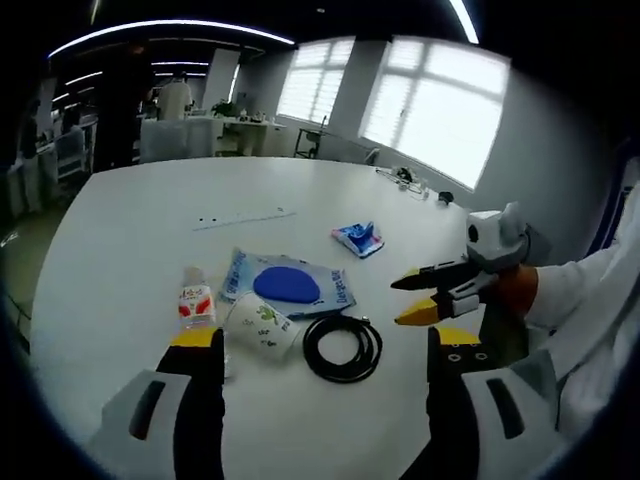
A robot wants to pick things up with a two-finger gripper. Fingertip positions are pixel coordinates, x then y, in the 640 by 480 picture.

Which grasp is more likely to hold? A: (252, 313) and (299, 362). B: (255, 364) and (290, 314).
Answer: B

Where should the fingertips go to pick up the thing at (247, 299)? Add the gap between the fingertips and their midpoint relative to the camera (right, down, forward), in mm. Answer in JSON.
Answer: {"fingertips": [[233, 346], [278, 307]], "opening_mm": 85, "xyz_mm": [-84, 108, 235]}

